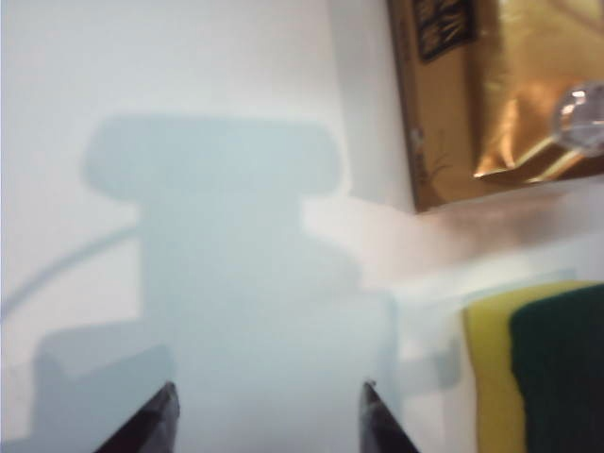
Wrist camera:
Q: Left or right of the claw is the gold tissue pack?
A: Right.
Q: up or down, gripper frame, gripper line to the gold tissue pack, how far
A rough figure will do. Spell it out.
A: Two inches up.
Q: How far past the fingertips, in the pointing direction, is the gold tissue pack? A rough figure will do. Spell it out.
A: Three inches.
